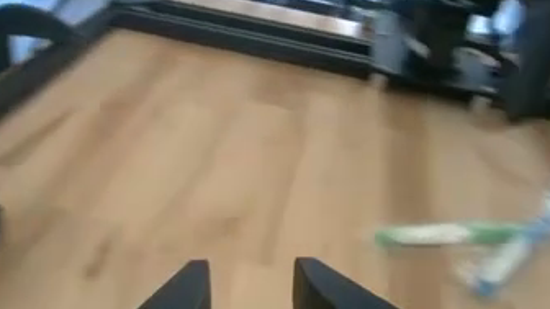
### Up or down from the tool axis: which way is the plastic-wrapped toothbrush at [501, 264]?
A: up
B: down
B

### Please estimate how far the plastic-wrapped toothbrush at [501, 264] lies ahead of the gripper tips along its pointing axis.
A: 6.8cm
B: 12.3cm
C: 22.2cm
C

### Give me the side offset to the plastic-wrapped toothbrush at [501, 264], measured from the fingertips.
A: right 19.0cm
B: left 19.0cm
A

